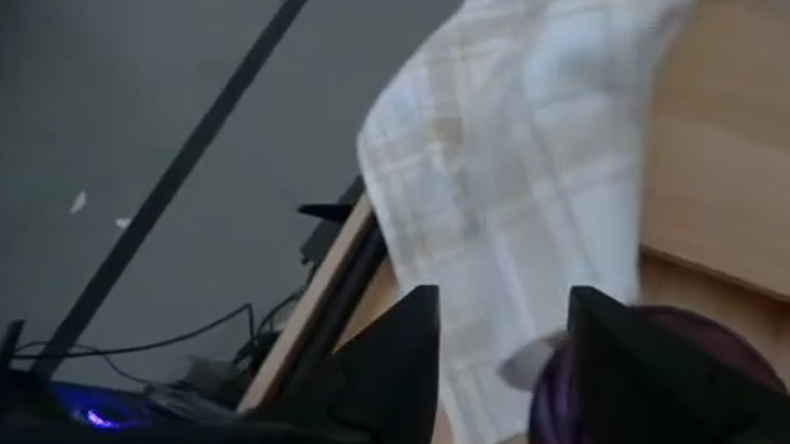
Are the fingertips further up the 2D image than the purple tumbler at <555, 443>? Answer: Yes.
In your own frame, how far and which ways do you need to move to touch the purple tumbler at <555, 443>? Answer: The move that takes the tool tip to the purple tumbler at <555, 443>, in its own frame, is 2.2 cm right, 8.7 cm down and 6.6 cm forward.
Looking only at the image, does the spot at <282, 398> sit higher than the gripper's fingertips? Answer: No.
